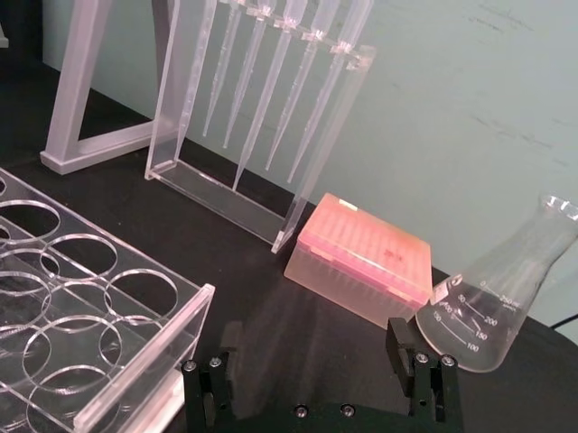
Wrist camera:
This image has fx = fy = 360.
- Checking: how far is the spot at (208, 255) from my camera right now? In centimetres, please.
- 30.2 centimetres
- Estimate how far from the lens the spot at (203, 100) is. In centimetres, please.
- 75.4 centimetres
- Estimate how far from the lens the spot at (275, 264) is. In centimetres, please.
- 32.2 centimetres
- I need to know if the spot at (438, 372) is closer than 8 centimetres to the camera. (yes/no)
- no
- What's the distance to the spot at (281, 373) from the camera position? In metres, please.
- 0.239 metres
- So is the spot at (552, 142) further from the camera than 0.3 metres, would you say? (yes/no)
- yes
